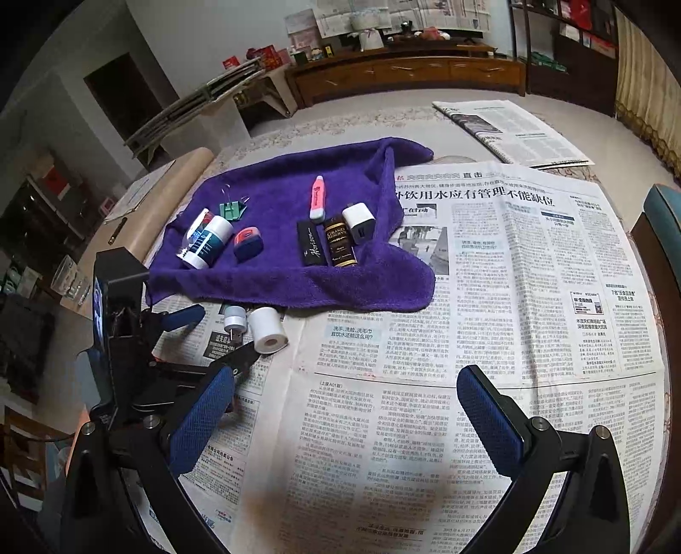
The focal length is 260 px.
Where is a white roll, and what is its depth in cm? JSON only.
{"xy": [268, 333], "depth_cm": 20.7}
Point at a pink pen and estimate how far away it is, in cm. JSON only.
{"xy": [318, 189], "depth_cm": 30.5}
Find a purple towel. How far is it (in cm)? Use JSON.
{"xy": [388, 278], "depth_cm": 20.6}
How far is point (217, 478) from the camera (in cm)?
17.1
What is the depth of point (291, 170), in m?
0.352
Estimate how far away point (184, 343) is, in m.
0.258
